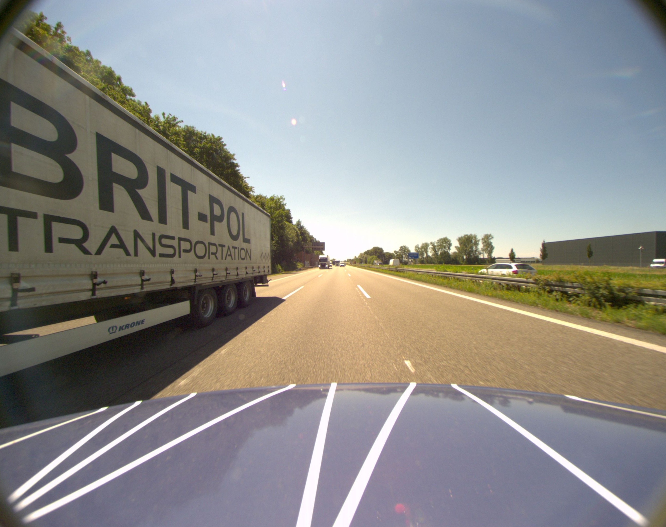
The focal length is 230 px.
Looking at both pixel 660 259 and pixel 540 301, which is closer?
pixel 540 301

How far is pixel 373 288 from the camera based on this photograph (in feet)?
48.5

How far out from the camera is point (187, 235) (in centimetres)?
505

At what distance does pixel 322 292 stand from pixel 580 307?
10.3 metres

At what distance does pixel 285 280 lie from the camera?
75.8 ft

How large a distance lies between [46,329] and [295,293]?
10.2 metres

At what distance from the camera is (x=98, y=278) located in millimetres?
3165

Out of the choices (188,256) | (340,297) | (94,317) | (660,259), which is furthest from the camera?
(660,259)

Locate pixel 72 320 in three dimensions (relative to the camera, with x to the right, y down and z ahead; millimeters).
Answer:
(-3719, 770, 3324)

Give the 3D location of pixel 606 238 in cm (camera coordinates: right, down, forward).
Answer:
(8197, -829, 7055)

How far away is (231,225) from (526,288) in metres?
11.5

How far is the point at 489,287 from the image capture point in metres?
12.1

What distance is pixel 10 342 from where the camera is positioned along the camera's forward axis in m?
2.75

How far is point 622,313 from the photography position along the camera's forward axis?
6947 mm

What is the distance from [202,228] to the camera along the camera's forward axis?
573cm

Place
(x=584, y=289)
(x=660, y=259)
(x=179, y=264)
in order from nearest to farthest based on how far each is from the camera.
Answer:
(x=179, y=264) < (x=584, y=289) < (x=660, y=259)

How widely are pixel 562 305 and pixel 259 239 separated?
38.2ft

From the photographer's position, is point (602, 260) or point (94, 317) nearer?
point (94, 317)

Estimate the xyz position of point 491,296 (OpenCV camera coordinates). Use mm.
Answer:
(6598, 1282, 9821)

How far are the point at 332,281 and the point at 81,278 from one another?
1794cm

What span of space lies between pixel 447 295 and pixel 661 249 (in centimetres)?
9292

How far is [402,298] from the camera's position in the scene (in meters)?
10.6

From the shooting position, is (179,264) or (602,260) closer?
(179,264)
